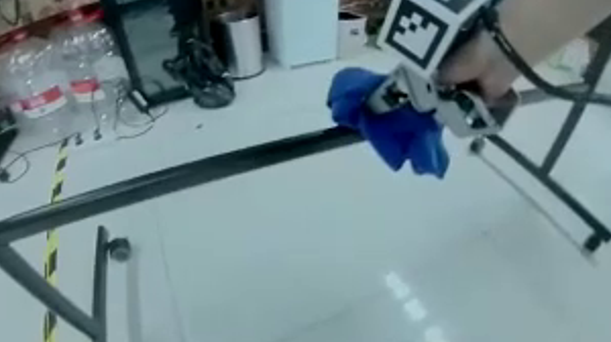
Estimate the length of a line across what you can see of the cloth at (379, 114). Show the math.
Real span: about 19.1 cm
Opposite edges: (335, 78), (447, 170)
Apparent span = sqrt((447 - 335)^2 + (170 - 78)^2) = 145 px
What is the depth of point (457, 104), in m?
0.284
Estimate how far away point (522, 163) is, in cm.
87.4
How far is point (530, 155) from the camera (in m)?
1.038
